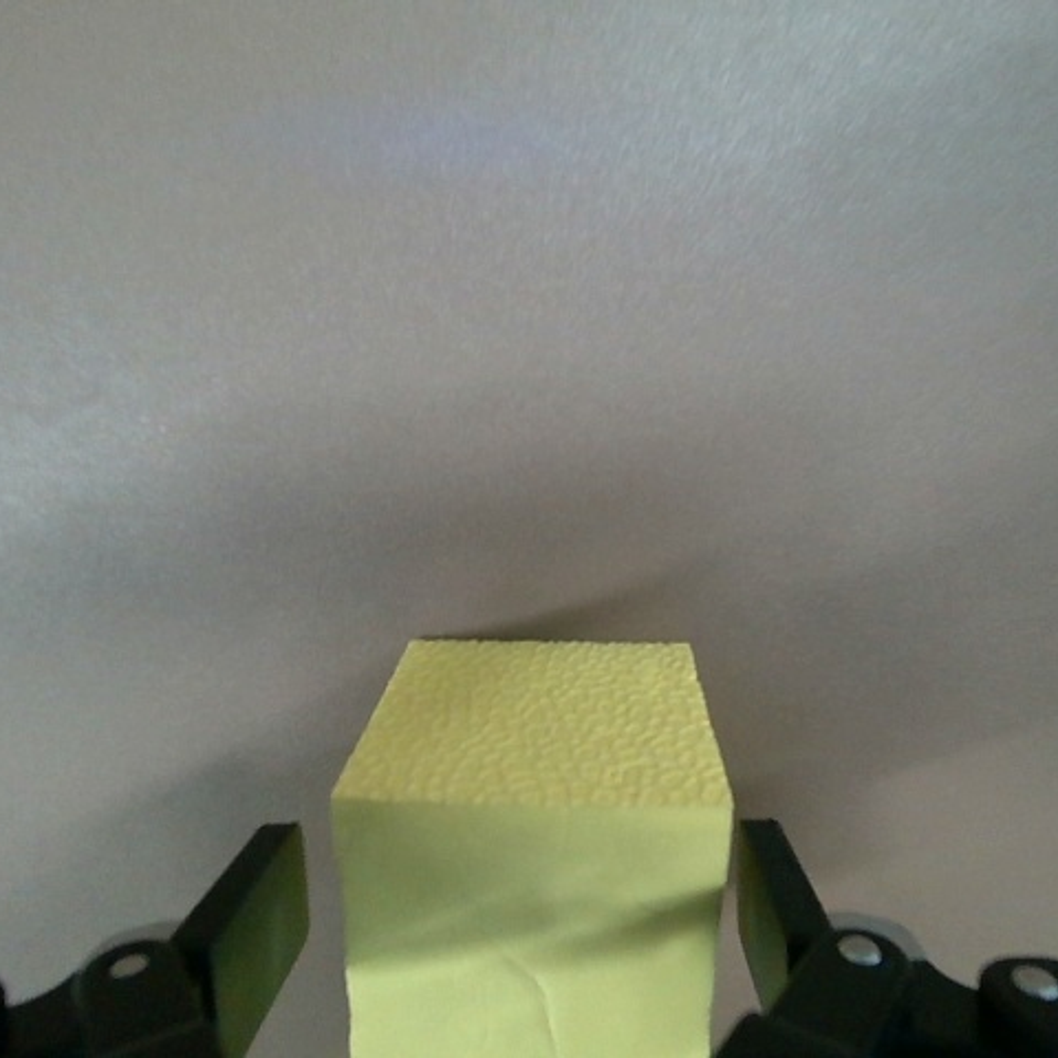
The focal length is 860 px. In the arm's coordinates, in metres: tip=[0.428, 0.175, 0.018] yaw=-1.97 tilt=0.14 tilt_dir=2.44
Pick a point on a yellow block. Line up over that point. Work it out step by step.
Yellow block: at (532, 884)
Where the gripper would land: (522, 842)
Gap right in the picture ≈ 0.005 m
Gap up in the picture ≈ 0.016 m, after correcting for the viewing angle (in raw pixels, the point is below the landing spot)
Picture right, in the arm's axes = (cos(yaw), sin(yaw)) = (cos(-1.97), sin(-1.97)) = (-0.389, -0.921)
Picture up, in the arm's axes = (-sin(yaw), cos(yaw)) = (0.921, -0.389)
Move = gap right * picture right + gap up * picture up = 0.005 * (-0.389, -0.921) + 0.016 * (0.921, -0.389) = (0.013, -0.011) m
Goal = tip + move = (0.428, 0.175) + (0.013, -0.011) = (0.441, 0.164) m
Length of the move = sqrt(0.013^2 + (-0.011)^2) = 0.017 m
Lined up to begin with (within 0.02 m)? 0.017 < 0.02, so yes
